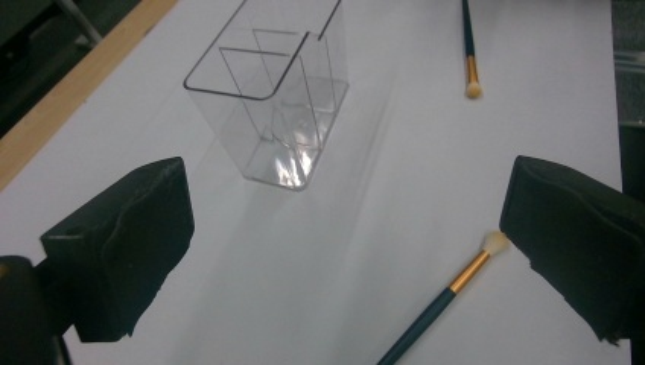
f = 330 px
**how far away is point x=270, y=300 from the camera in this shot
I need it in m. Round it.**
Approx. 0.23 metres.

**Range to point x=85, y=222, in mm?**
Approx. 56 millimetres.

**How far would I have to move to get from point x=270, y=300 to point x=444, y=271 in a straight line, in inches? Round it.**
Approx. 5 inches.

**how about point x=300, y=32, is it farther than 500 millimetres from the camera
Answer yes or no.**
No.

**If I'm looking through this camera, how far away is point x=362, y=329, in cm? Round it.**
Approx. 21 centimetres.

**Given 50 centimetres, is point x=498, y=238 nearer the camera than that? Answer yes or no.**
Yes.

